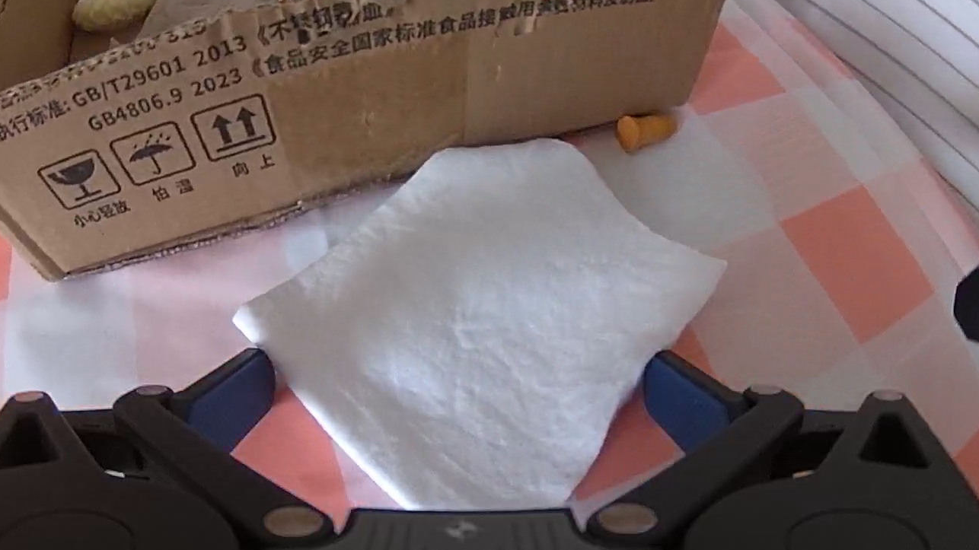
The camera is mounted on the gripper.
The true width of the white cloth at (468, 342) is 0.083 m.
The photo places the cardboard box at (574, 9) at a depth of 0.149 m.
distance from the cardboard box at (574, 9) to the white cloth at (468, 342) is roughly 0.094 m
